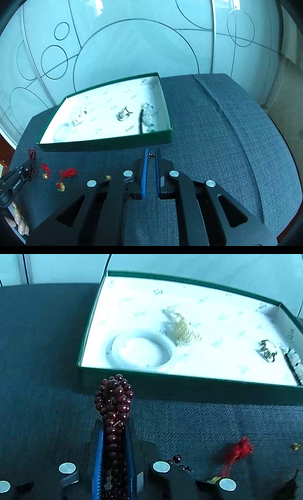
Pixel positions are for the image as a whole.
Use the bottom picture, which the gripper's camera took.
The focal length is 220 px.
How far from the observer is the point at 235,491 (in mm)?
63

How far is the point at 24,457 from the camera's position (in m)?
0.137

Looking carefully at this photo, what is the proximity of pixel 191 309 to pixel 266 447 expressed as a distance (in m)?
0.226

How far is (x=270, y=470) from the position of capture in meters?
0.164

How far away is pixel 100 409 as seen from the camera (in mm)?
121

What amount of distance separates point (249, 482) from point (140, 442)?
12.5 cm

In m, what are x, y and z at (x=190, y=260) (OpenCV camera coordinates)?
(0.082, -0.219, 0.360)

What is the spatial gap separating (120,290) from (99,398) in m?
0.244

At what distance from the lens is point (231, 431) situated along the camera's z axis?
186 millimetres

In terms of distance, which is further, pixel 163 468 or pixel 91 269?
pixel 91 269

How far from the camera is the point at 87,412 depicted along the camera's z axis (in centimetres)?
17.5

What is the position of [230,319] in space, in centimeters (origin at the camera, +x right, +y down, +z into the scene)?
(12.8, -8.9, 31.7)

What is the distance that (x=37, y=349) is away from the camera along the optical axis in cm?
21.4

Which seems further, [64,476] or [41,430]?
[41,430]

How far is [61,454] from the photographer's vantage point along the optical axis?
0.146 metres

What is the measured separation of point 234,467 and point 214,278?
360 millimetres

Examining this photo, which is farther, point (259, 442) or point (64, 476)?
point (259, 442)
